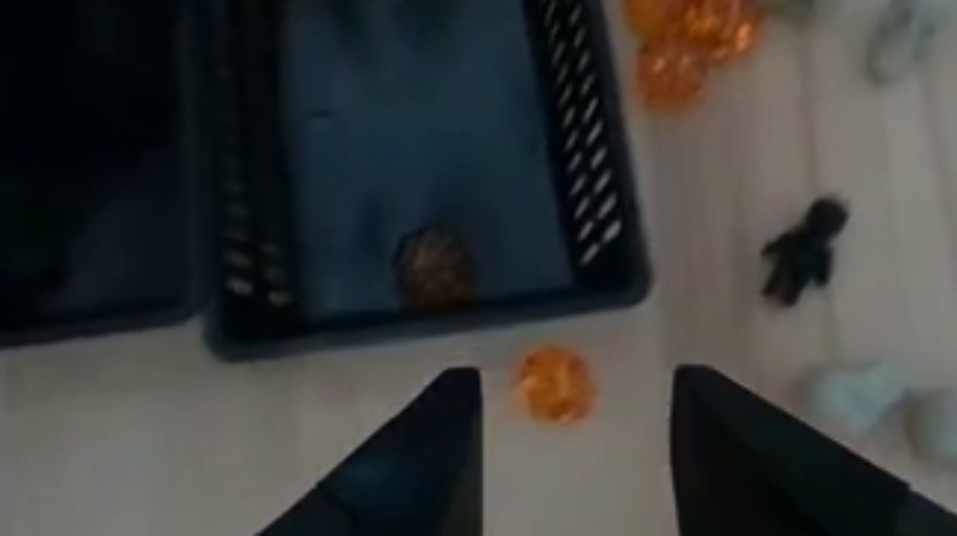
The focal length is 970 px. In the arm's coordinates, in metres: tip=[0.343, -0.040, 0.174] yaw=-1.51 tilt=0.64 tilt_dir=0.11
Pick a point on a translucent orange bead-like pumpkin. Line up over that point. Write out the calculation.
Translucent orange bead-like pumpkin: pixel (552, 371)
Where the gripper would land: (536, 479)
Offset right in the image ≈ 0.005 m
Offset up in the image ≈ 0.030 m
Image right, in the arm's axes = (cos(yaw), sin(yaw)) = (cos(-1.51), sin(-1.51)) = (0.061, -0.998)
Image up, in the arm's axes = (-sin(yaw), cos(yaw)) = (0.998, 0.061)
Move = offset right × image right + offset up × image up = 0.005 × (0.061, -0.998) + 0.030 × (0.998, 0.061) = (0.030, -0.003) m
Target = tip + move = (0.343, -0.040) + (0.030, -0.003) = (0.373, -0.043) m
Length of the move = √(0.030² + (-0.003)²) = 0.030 m
Lined up already (within 0.02 m)? 0.030 ≥ 0.02, so no
